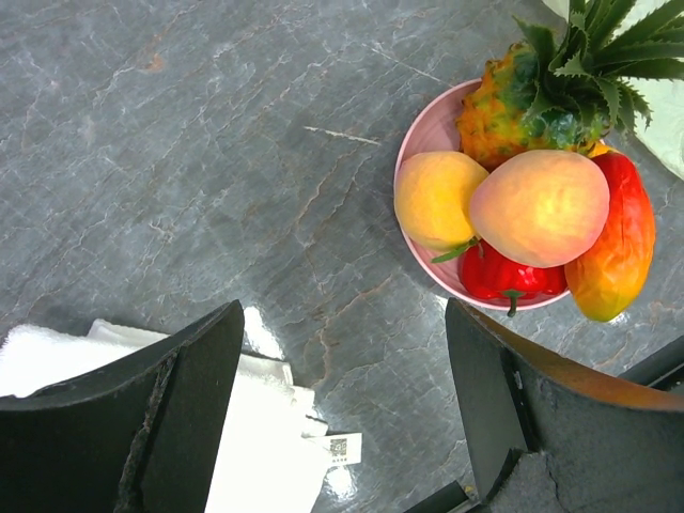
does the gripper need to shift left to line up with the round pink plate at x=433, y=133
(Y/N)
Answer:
N
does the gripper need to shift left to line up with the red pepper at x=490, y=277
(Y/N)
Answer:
N
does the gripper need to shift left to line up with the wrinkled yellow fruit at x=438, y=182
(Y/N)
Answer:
N
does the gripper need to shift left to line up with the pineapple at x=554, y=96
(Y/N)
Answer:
N
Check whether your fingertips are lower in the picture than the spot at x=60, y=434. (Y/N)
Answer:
N
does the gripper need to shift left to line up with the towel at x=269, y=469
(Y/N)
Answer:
Y
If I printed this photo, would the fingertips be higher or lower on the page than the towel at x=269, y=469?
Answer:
higher
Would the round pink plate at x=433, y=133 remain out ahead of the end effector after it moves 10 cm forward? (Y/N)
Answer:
Y
